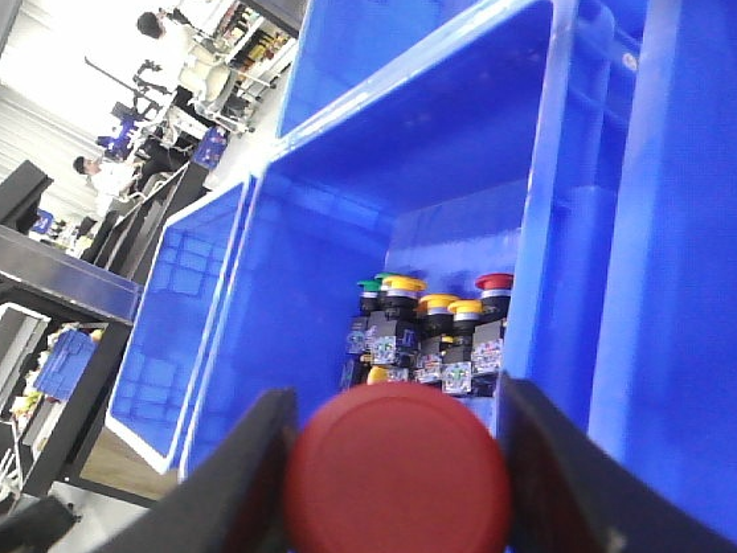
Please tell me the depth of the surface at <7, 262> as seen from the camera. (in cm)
97.1 centimeters.
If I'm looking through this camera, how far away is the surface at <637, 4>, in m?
0.326 meters.
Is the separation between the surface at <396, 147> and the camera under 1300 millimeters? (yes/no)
Yes.
